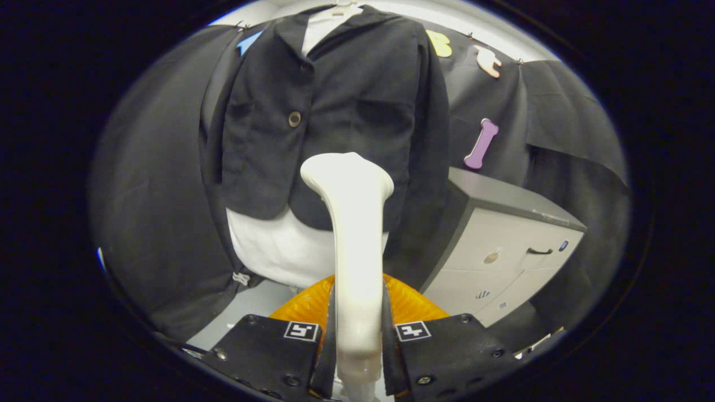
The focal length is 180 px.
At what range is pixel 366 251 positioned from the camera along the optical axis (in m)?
0.123

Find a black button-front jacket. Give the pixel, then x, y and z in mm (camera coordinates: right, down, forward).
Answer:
[334, 111], at (-35, -156, 242)

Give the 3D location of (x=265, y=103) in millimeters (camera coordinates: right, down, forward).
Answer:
(-159, -191, 237)

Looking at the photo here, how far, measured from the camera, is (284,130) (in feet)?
0.818

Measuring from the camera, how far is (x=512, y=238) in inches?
9.73

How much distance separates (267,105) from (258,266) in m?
0.356

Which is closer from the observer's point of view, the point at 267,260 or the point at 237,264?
the point at 267,260

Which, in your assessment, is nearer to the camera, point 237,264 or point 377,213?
point 377,213

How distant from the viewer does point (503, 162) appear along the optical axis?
27.86 inches

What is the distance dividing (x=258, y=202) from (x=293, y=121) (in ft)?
0.528

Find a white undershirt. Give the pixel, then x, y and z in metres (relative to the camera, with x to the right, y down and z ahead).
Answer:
[278,246], at (-0.144, 0.094, 0.297)

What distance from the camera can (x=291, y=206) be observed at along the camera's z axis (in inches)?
11.21

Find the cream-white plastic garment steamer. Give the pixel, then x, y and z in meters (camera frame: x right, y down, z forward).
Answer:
(351, 224), at (-0.004, 0.019, 0.132)

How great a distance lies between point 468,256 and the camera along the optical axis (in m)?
0.281

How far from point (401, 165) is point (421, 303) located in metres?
0.222

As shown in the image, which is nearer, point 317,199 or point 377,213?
point 377,213

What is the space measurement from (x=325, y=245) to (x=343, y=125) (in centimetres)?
22.2

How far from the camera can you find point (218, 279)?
34.53 inches

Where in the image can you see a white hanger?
[345,4]

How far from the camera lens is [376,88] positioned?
0.230 m

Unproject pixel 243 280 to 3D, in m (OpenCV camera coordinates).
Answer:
(-0.888, 0.699, 1.068)
